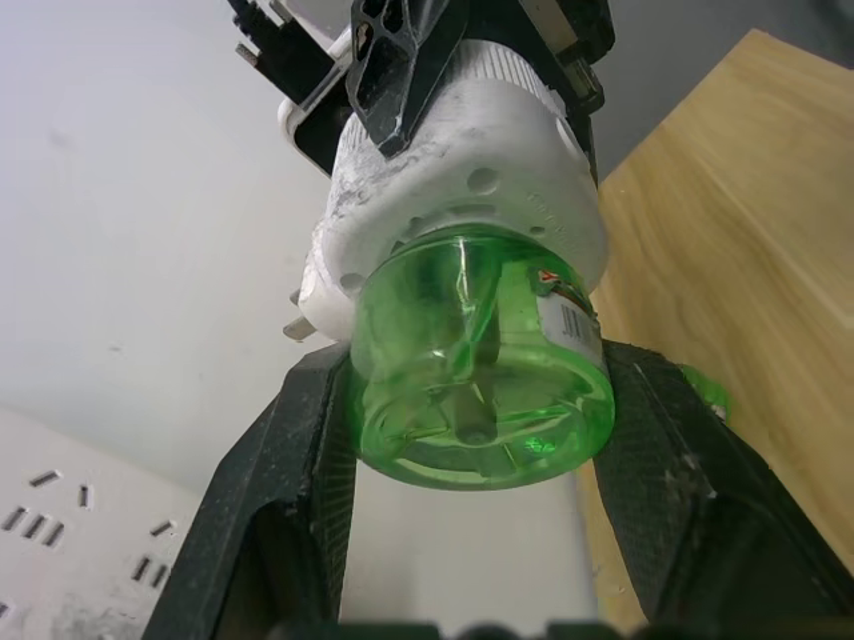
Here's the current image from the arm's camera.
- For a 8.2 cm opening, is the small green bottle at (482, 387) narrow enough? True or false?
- True.
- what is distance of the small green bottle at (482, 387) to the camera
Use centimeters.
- Maybe 7.3 cm.
